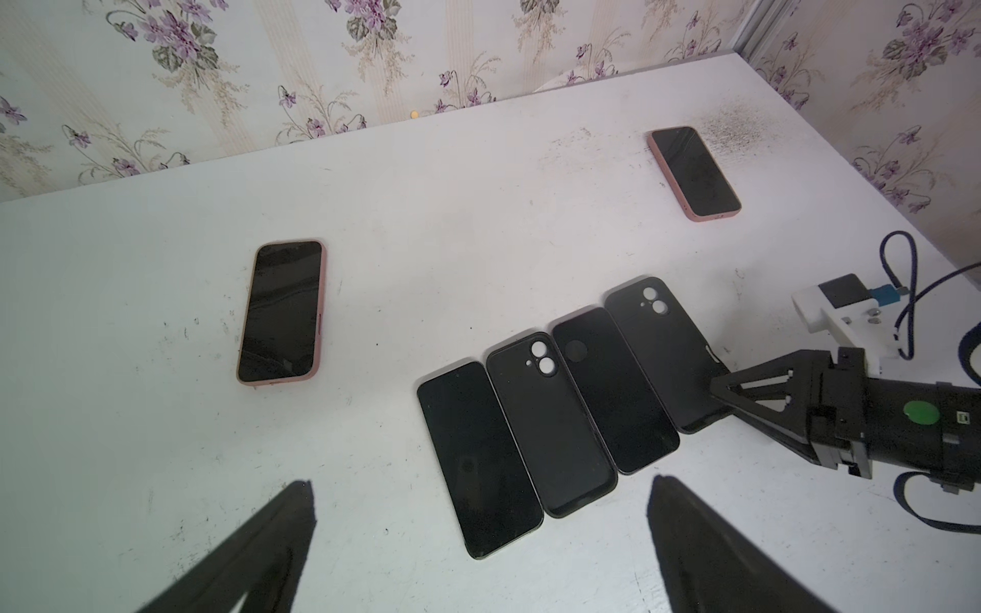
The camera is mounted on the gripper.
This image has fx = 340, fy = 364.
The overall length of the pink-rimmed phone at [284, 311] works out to 15.0 cm.
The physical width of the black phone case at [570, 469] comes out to 7.4 cm.
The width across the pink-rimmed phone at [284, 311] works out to 7.8 cm.
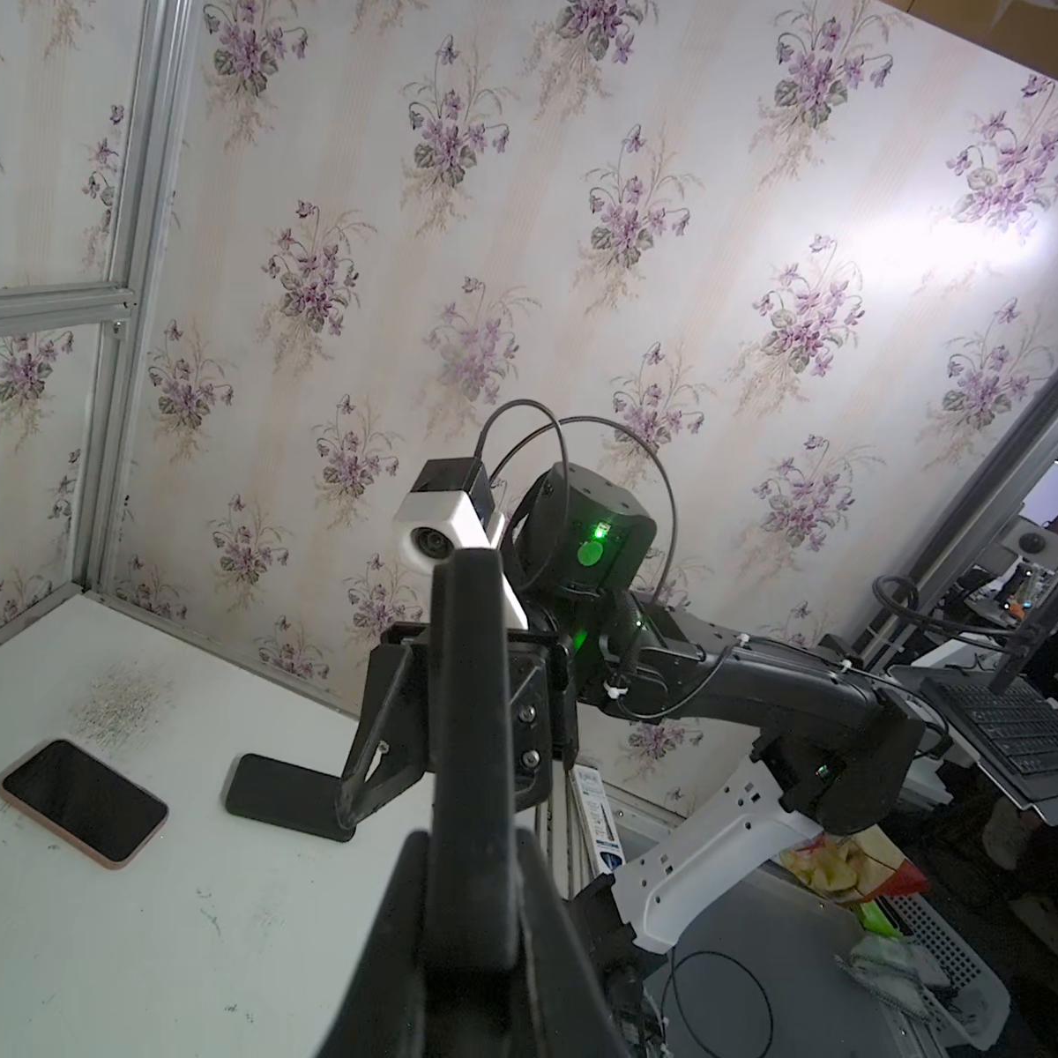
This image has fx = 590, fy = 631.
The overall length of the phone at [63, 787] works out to 15.3 cm.
